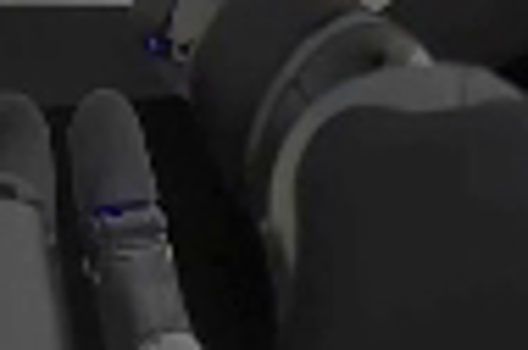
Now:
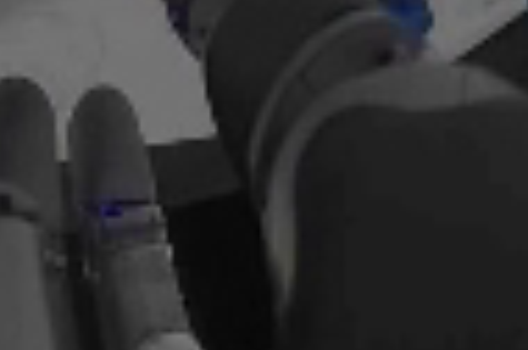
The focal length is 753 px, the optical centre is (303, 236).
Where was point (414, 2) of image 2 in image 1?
out of view
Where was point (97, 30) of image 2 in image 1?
out of view
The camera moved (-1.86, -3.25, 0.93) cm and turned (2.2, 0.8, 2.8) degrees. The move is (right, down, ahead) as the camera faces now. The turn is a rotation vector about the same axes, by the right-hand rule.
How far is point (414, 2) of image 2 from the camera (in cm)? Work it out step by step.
Same point in image 1: out of view, so can't triangulate
Depth by eye ≈ 27.3 cm
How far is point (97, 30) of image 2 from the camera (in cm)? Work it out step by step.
Same point in image 1: out of view, so can't triangulate
Depth by eye ≈ 19.2 cm
